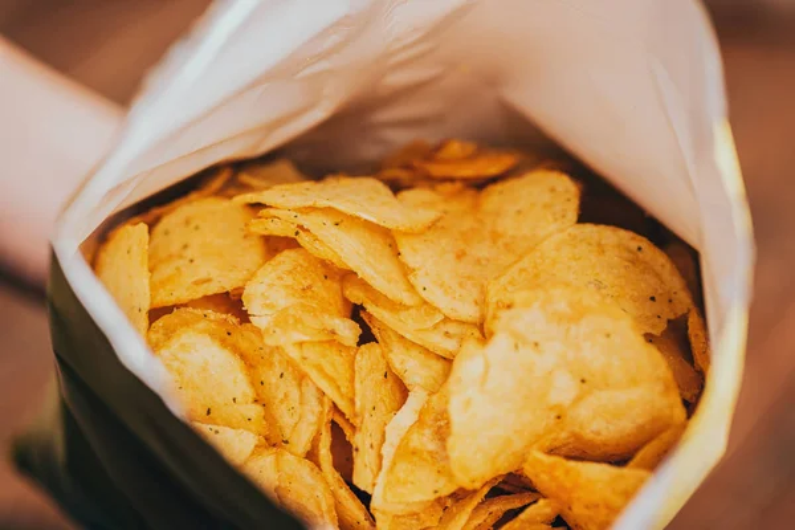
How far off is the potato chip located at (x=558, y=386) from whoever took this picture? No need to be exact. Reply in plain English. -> Around 28 cm.
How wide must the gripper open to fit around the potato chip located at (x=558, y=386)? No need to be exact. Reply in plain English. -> Looks like 4 cm.
